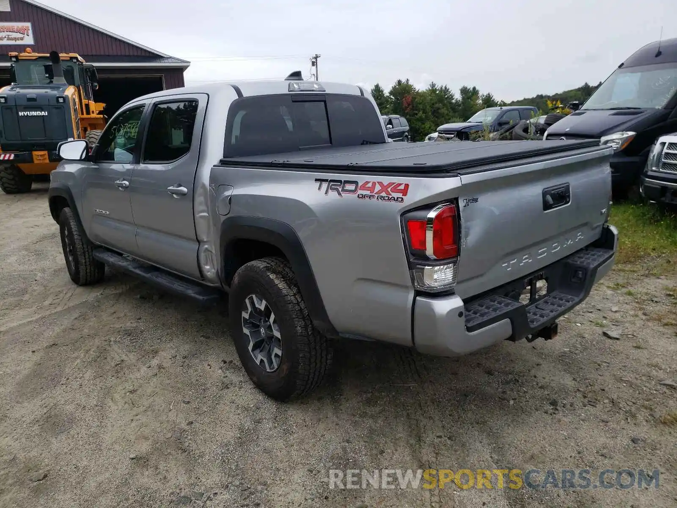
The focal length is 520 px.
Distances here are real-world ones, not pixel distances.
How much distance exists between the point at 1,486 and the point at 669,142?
7.16 m

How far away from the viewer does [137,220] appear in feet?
14.3

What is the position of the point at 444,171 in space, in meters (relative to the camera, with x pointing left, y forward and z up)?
(-0.47, 2.29, 0.37)

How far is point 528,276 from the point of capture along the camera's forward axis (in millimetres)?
2842

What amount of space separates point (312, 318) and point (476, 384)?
1250mm

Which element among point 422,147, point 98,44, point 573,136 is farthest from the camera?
point 98,44

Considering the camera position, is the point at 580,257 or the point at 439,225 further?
the point at 580,257

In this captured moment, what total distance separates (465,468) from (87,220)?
4.31m

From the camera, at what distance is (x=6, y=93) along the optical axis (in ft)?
40.2

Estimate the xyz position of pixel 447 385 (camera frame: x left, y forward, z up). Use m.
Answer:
(-0.70, 3.36, -0.86)

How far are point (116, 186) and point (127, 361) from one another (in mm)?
1572

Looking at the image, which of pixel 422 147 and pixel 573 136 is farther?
pixel 573 136

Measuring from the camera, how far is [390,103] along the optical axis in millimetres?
36469

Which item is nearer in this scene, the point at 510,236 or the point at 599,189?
the point at 510,236

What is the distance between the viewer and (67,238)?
226 inches

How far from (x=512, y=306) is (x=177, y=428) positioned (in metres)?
2.03

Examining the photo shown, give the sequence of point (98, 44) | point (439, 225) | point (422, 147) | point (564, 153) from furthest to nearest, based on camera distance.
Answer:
point (98, 44), point (422, 147), point (564, 153), point (439, 225)

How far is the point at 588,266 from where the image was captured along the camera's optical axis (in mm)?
3066

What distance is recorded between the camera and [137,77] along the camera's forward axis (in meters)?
23.9

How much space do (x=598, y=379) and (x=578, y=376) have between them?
0.12 metres

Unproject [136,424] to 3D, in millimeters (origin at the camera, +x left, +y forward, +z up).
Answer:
(1217, 3109, -1024)

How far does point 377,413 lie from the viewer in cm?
310

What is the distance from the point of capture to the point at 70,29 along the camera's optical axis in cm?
2256
